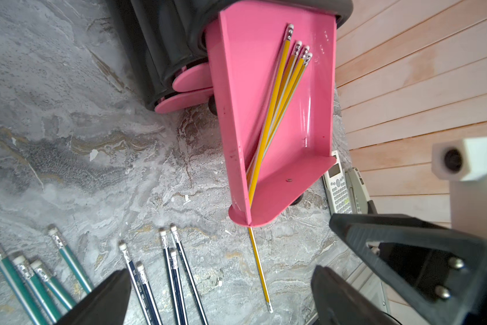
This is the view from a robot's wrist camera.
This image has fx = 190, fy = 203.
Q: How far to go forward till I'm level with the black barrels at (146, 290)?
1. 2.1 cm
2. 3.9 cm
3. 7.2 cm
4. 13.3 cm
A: 3. 7.2 cm
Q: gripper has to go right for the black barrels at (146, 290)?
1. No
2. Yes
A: 1. No
